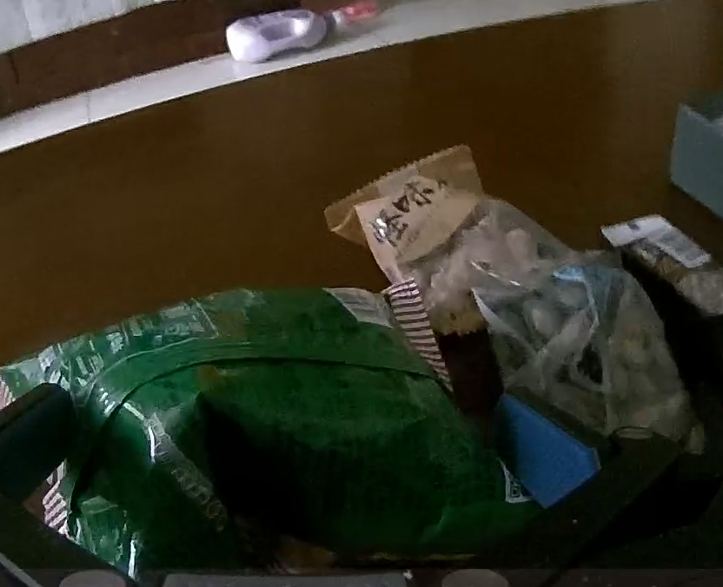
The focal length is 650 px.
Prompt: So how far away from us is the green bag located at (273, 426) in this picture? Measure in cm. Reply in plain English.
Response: 11.6 centimetres or so.

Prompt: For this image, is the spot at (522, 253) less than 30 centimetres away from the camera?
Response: yep

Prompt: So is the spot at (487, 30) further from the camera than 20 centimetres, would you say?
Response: yep

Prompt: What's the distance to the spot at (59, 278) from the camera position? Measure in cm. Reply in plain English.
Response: That's 27.6 centimetres.

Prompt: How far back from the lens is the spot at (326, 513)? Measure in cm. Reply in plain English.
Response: Close to 11.9 centimetres.

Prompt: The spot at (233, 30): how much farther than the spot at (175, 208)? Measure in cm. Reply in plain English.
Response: That's about 131.2 centimetres.

